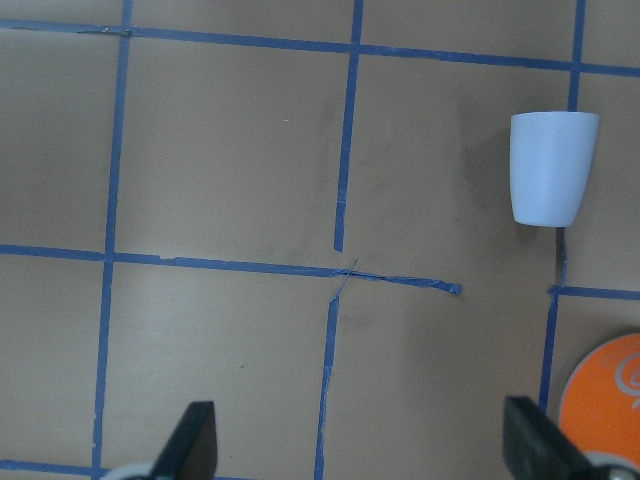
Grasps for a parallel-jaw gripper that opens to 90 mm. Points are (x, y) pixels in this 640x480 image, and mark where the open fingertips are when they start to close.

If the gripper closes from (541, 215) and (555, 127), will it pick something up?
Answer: No

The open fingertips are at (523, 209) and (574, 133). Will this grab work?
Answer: No

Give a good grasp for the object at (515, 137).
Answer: [[504, 171], [592, 172]]

